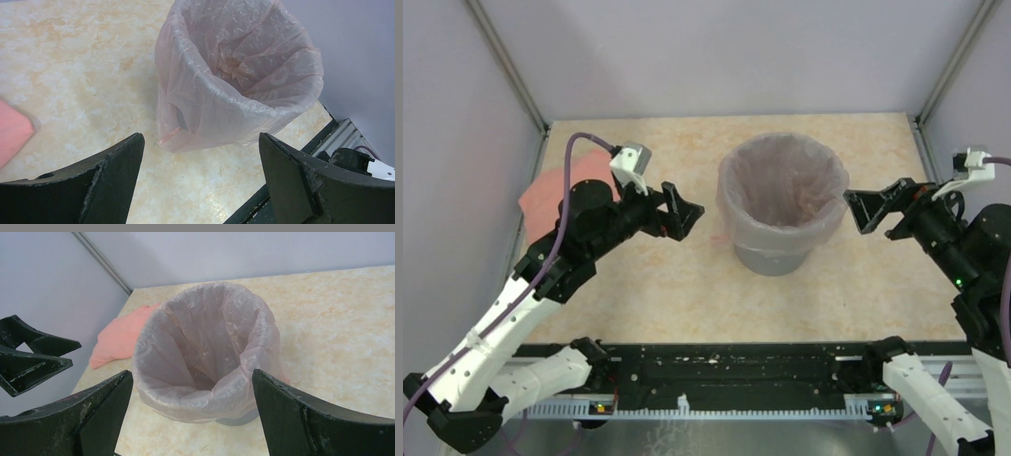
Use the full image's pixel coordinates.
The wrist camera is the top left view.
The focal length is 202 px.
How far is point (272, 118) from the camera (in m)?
0.25
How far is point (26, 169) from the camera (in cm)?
36.4
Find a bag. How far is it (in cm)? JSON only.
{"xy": [232, 88], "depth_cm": 25.4}
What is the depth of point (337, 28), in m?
0.65
